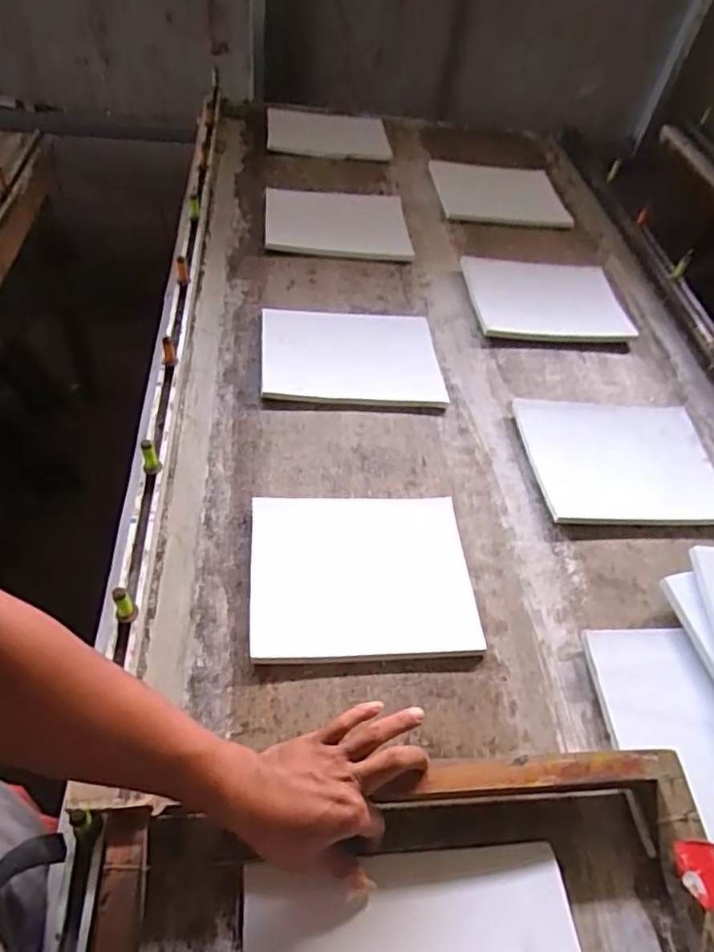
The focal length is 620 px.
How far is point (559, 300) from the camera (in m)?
1.074
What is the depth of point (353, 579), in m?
0.712
